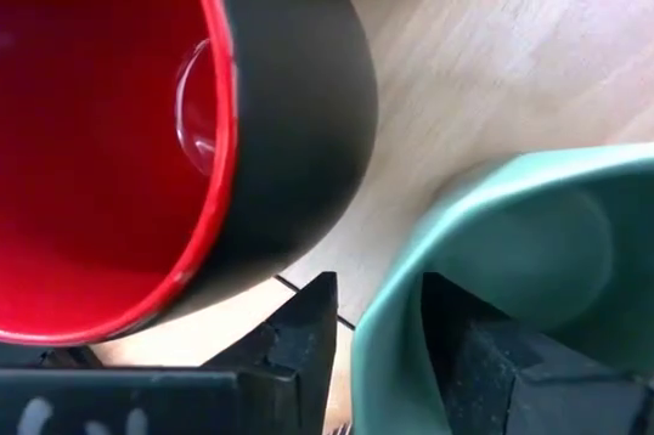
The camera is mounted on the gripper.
**need to line up on the dark red mug at (79, 158), how much each way
[centimetres] Round it. Don't use digits.**
left nine centimetres, up three centimetres

**The teal-green mug at (529, 243), left of the hand or right of it?**
right

**Approach-axis distance from fingertips to the teal-green mug at (529, 243), please. [centimetres] Round it. Don't use digits.**
four centimetres

**Estimate how much forward motion is left before the fingertips draw level with the dark red mug at (79, 158). [centimetres] Round it. Don't use digits.**
two centimetres

